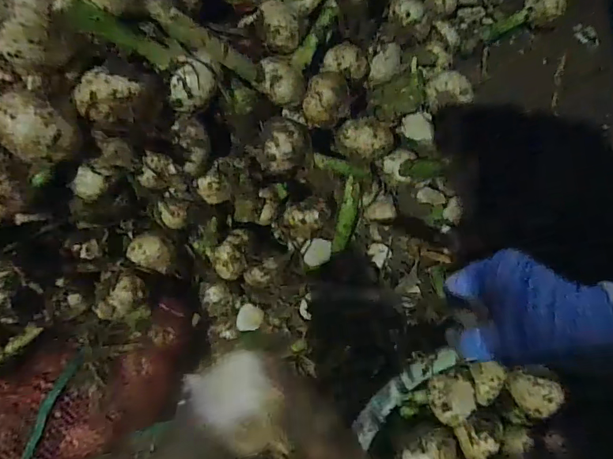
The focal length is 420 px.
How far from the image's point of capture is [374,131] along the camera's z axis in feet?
1.47

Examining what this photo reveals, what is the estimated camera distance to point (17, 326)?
40.6cm

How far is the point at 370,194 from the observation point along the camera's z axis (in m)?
0.50

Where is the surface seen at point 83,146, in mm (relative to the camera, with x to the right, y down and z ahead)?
(-175, -67, 346)

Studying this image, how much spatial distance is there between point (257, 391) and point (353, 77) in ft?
1.05

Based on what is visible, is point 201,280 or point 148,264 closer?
point 148,264

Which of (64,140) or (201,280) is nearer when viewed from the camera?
(64,140)

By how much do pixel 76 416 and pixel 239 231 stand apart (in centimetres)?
23.6

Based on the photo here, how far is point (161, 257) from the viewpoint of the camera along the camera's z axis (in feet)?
1.54

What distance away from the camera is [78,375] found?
1.462 feet

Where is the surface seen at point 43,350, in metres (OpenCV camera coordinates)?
(-0.251, 0.115, 0.442)

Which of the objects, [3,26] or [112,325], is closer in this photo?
[3,26]

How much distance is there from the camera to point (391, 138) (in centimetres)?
46.7

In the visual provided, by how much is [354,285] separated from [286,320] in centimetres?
9.5

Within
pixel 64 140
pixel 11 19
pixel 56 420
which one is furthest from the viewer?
pixel 56 420

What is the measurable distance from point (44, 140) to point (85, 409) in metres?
0.29

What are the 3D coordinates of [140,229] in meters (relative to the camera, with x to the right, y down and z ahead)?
(-0.179, -0.001, 0.479)

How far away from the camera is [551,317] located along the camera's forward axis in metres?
0.28

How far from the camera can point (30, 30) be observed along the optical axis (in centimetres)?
26.7

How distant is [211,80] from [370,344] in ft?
1.12

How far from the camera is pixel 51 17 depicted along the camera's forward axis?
271mm

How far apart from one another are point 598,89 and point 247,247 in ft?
1.61

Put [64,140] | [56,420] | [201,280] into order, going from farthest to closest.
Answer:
[201,280], [56,420], [64,140]
